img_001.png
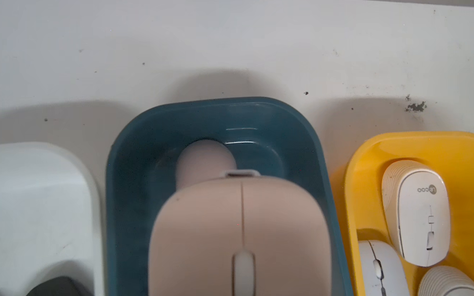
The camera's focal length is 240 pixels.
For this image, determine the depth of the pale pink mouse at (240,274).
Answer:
~2.6in.
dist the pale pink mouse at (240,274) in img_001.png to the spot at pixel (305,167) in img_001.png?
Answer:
~6.0in.
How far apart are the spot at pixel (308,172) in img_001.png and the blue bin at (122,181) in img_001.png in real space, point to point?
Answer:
~5.8in.
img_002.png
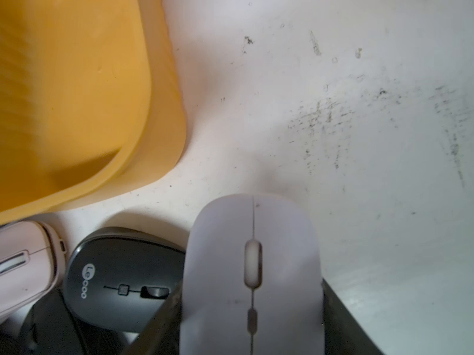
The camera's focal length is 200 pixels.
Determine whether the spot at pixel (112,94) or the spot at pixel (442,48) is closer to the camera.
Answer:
The spot at pixel (442,48).
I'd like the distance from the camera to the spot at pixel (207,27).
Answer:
~6.9in.
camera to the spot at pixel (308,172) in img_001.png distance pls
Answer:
~8.0in.
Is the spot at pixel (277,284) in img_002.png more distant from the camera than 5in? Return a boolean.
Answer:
False
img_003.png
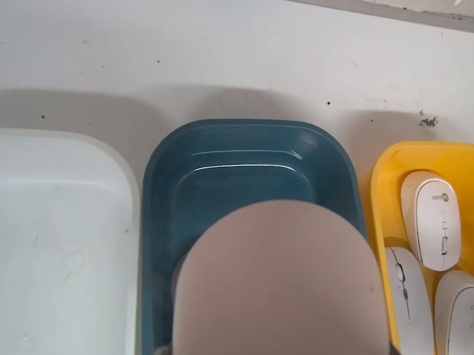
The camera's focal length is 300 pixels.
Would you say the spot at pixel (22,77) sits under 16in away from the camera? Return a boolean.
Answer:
True
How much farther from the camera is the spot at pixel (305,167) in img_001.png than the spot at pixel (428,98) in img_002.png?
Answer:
3.0in.
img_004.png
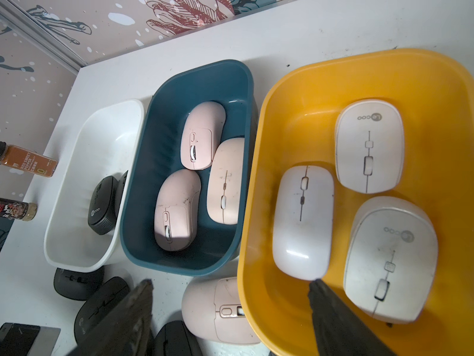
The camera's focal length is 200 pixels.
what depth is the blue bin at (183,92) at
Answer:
~11.9in.
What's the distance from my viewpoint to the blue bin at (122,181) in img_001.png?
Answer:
~7.1in.
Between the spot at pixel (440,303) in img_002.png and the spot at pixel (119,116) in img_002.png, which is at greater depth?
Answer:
The spot at pixel (119,116) in img_002.png.
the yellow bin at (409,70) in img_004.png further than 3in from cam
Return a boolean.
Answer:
True
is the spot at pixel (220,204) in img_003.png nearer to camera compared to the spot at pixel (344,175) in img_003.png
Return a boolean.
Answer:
False
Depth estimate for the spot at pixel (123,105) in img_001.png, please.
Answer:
~10.1in.
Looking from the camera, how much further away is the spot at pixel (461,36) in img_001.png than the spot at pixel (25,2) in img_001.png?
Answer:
~2.0in.
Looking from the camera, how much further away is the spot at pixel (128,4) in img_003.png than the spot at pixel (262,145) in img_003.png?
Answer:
~2.5in.
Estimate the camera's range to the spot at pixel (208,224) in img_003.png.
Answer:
~10.9in.
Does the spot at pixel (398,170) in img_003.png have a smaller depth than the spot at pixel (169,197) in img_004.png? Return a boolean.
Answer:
False
